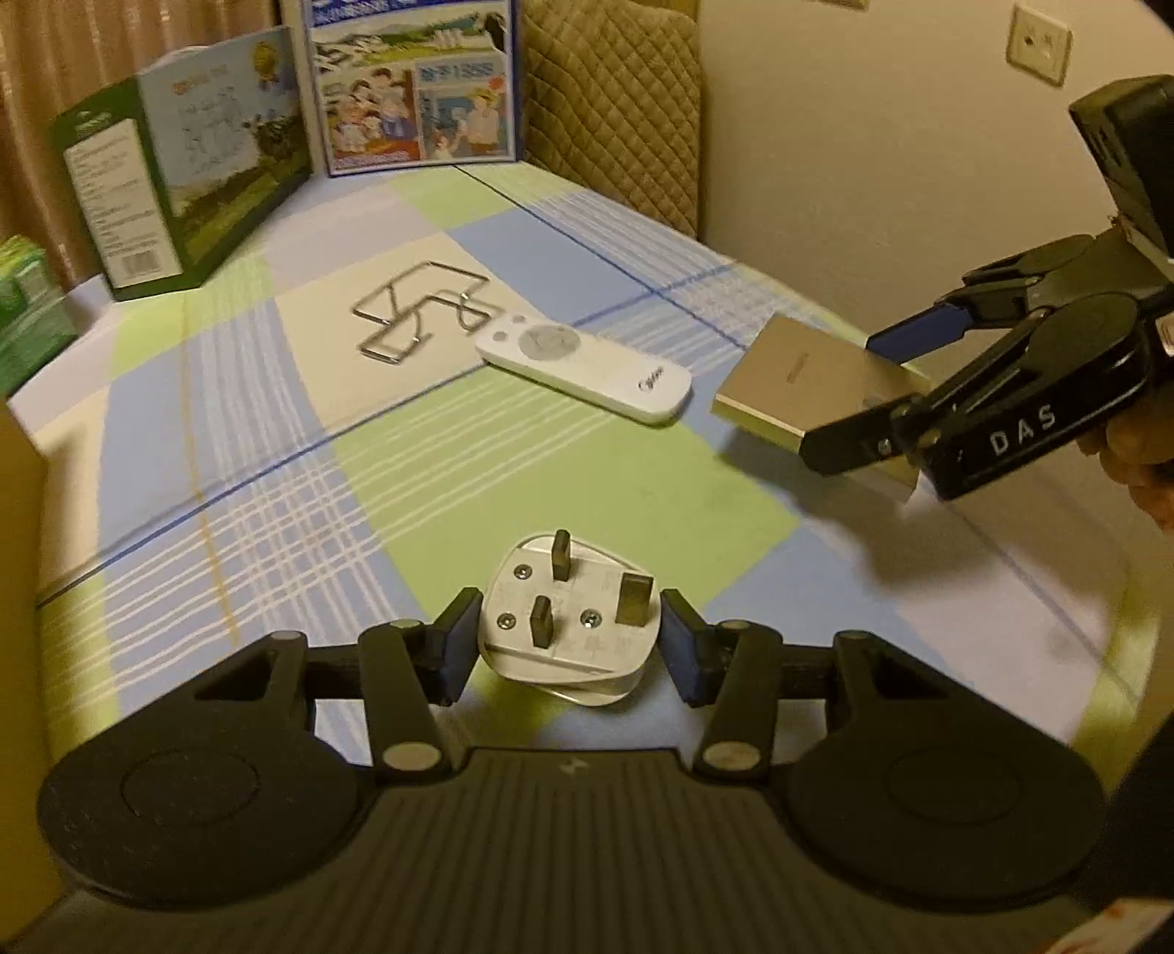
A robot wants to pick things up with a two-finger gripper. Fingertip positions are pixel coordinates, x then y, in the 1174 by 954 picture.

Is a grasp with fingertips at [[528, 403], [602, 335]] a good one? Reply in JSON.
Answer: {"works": true}

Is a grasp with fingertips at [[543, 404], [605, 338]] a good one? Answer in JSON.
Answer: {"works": true}

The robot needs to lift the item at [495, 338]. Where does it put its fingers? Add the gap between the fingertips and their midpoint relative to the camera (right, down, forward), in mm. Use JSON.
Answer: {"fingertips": [[527, 409], [593, 324]], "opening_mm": 80, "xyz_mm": [-6, -55, 287]}

